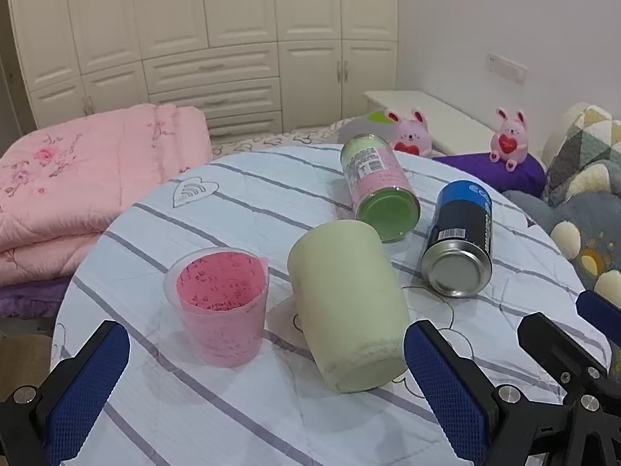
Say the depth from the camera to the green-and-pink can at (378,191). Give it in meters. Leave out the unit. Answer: 0.299
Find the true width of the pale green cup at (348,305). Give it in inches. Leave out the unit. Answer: 2.9
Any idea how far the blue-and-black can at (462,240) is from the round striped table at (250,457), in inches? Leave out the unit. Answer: 8.7
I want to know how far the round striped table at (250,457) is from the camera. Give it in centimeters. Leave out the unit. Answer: 17.3
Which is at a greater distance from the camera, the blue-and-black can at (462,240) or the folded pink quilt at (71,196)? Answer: folded pink quilt
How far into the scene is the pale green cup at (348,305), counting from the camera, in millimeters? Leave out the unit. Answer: 197
